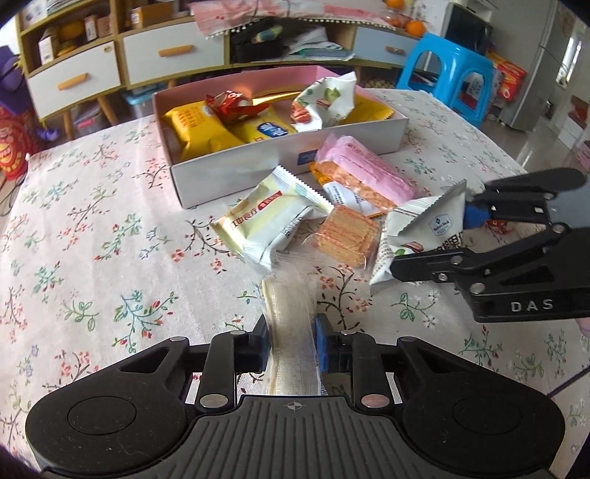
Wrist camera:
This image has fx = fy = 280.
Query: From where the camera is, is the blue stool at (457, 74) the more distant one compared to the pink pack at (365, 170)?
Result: yes
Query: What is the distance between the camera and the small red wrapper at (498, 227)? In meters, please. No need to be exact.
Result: It's roughly 0.24 m from the lens.
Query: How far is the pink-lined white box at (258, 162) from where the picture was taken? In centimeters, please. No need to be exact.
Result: Roughly 22 cm from the viewpoint.
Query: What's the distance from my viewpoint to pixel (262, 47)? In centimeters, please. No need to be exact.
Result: 81 cm, roughly.
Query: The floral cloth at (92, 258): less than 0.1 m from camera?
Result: no
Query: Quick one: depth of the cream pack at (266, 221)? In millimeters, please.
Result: Maybe 200 mm.
